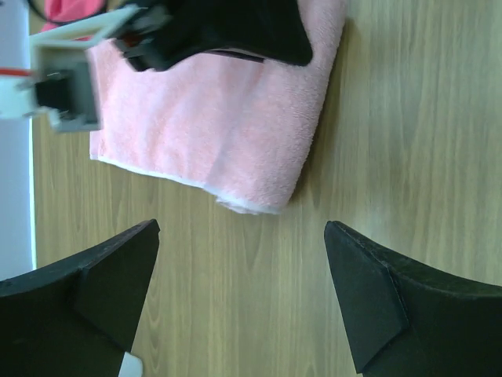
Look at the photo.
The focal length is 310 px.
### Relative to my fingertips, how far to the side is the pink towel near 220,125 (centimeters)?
Left: 3 cm.

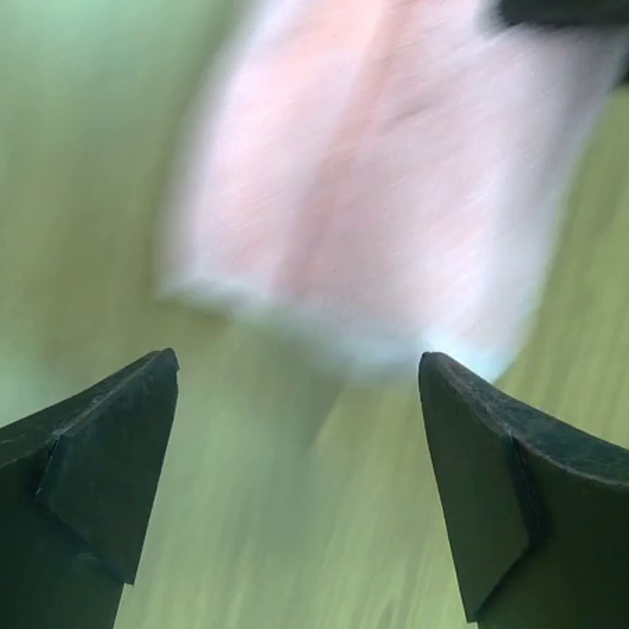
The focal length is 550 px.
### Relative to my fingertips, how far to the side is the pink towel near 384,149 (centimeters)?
Right: 3 cm.

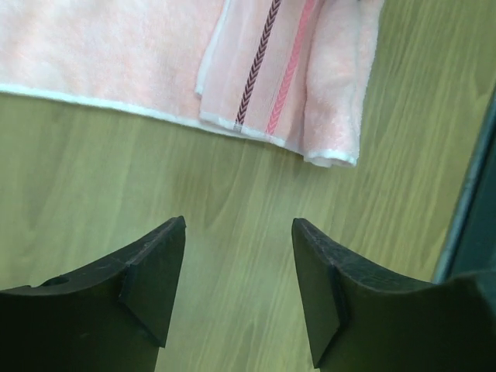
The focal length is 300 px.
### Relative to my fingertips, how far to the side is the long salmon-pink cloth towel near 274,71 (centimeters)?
Right: 3 cm.

